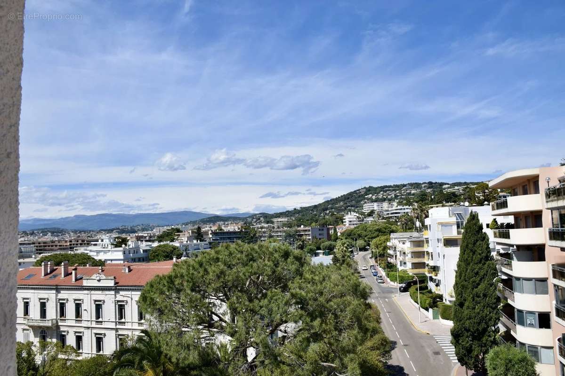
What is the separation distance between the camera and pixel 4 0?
173 cm

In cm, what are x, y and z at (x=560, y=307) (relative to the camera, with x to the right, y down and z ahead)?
(1269, 548, 1977)

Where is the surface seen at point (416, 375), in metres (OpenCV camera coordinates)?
(8.97, 12.55, 28.86)

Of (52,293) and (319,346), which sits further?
(52,293)

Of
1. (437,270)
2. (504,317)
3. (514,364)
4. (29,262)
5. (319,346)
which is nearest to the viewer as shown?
(319,346)

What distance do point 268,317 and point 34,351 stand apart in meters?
16.3

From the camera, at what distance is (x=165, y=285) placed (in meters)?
16.9

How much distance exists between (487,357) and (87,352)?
90.8 ft

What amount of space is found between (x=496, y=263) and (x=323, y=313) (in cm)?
1638

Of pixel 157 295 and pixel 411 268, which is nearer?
pixel 157 295

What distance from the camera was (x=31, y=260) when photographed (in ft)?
262

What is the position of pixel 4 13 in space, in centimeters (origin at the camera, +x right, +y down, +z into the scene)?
(-112, -70, 174)

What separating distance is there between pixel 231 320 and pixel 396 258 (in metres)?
62.6

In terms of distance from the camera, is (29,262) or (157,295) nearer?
(157,295)

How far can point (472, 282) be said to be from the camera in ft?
86.5

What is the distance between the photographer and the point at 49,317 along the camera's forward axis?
34375mm

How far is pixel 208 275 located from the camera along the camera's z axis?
16.6 meters

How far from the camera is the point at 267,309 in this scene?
1579 cm

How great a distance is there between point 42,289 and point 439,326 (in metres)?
35.6

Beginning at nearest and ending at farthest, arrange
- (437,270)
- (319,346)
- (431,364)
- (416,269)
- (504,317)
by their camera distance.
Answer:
1. (319,346)
2. (504,317)
3. (431,364)
4. (437,270)
5. (416,269)

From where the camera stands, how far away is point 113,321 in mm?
32531

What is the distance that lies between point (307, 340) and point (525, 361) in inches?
471

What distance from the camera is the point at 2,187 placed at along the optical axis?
1.69 meters
